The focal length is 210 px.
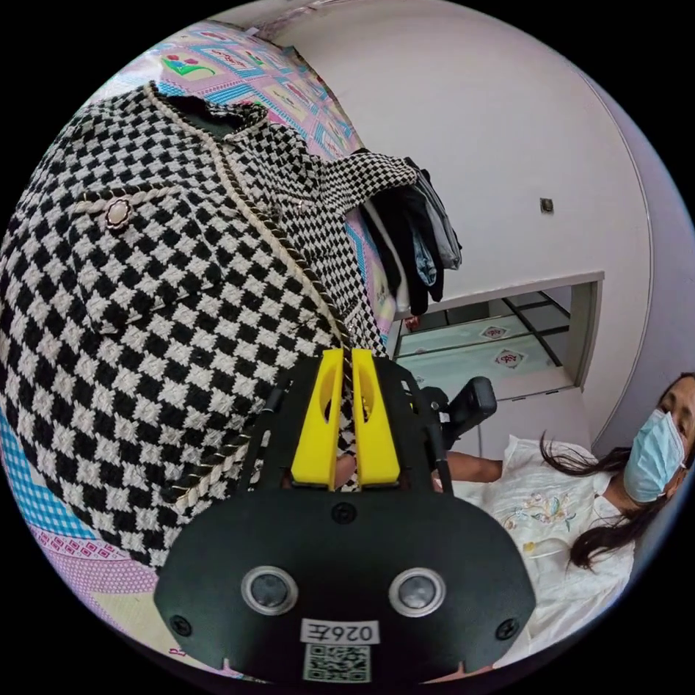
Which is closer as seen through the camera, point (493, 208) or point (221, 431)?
point (221, 431)

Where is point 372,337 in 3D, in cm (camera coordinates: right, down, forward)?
(4.9, -2.0, 40.2)

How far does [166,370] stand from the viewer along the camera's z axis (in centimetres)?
9.7

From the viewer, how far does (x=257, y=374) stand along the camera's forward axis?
0.148m

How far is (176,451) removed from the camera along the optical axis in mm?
91

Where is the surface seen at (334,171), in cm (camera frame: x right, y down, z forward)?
(-3.5, -43.2, 40.0)

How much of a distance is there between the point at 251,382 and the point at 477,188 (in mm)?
1278

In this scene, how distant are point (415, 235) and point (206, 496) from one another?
684 mm

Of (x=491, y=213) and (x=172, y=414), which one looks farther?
(x=491, y=213)

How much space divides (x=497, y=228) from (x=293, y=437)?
129.0 centimetres

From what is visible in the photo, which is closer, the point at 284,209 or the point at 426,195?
the point at 284,209

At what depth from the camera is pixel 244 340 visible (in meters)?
0.145

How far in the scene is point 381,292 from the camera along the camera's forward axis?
1.924 ft

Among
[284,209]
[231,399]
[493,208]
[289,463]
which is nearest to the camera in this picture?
[289,463]

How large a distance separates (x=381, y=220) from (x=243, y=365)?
607 millimetres

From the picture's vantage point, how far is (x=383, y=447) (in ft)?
0.228

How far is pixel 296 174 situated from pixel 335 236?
0.419 feet

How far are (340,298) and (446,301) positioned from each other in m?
1.011

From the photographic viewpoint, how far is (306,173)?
0.271 m

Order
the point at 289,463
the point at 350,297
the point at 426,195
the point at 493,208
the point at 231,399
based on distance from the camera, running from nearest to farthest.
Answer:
the point at 289,463 < the point at 231,399 < the point at 350,297 < the point at 426,195 < the point at 493,208

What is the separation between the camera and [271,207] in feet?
0.647

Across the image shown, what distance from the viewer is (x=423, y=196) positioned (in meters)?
0.470

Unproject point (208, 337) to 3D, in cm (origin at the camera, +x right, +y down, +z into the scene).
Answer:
(-9.6, -0.8, 12.4)
